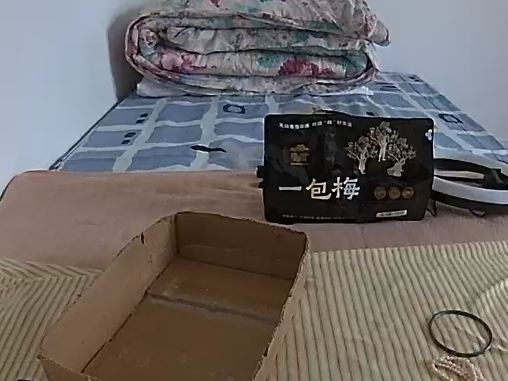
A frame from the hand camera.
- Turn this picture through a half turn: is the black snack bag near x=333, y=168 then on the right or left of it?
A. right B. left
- B
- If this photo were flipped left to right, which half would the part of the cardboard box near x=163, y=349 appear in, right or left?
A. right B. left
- A
